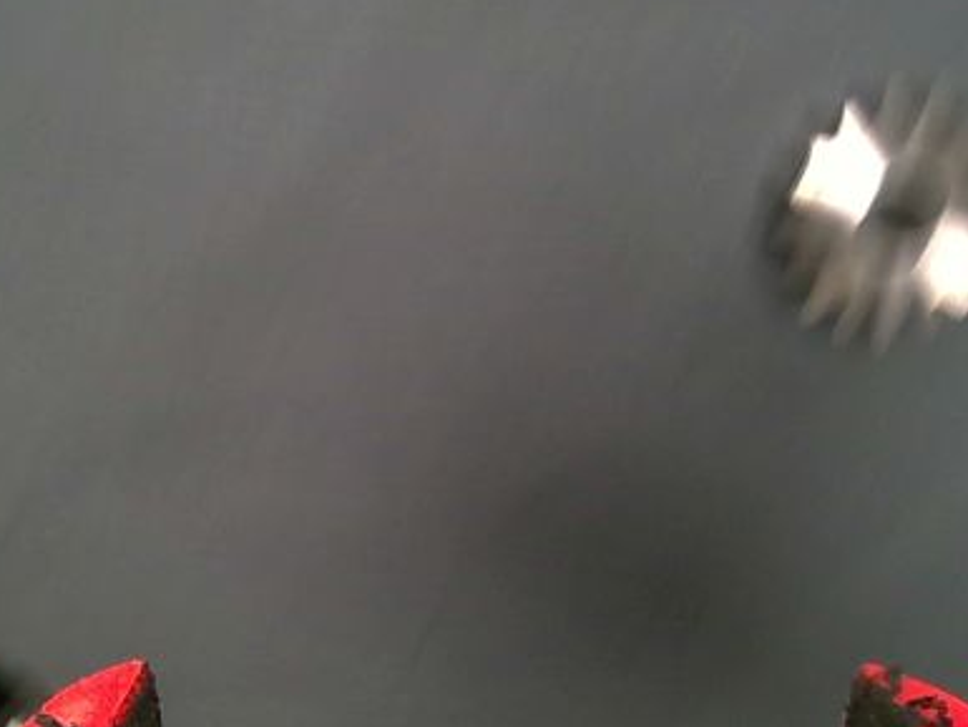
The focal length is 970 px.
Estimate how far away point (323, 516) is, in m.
0.27
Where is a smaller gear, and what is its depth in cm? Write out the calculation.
Location: (896, 215)
Opposite edges: (837, 337), (957, 96)
Size in pixels = sqrt((957 - 837)^2 + (337 - 96)^2) = 269 px
Real size ≈ 6.1 cm
Distance from the camera = focal length * real size / size in pixels = 970 * 6.1 / 269 = 22.0 cm
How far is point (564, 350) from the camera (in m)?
0.25
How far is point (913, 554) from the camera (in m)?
0.27
